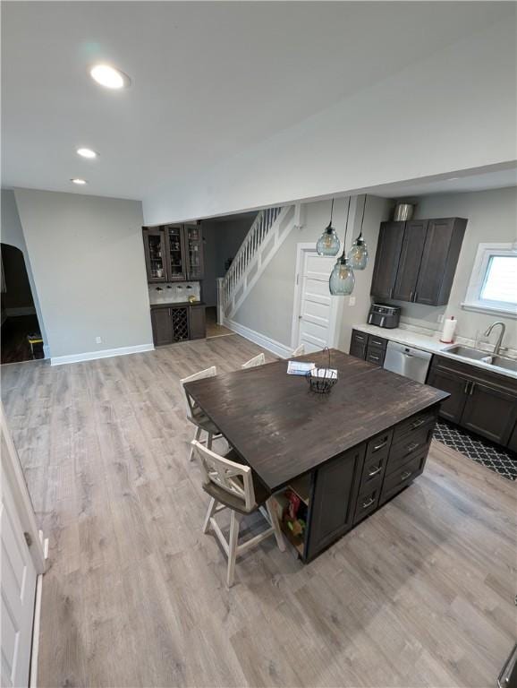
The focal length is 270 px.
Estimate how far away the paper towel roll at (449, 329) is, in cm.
351.6
